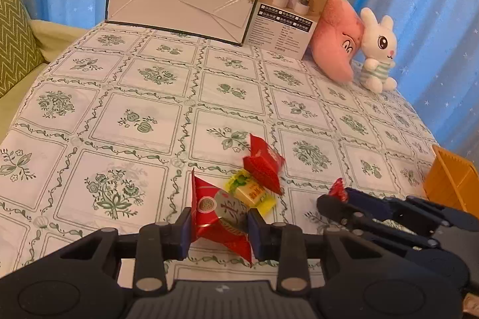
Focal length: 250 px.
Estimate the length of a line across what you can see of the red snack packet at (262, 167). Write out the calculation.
Real size ≈ 3.2 cm
Endpoints: (253, 177), (276, 152)
Size in the image = √((276 − 253)² + (177 − 152)²) = 34 px
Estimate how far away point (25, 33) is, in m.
0.665
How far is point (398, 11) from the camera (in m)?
0.506
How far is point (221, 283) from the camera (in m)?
0.061
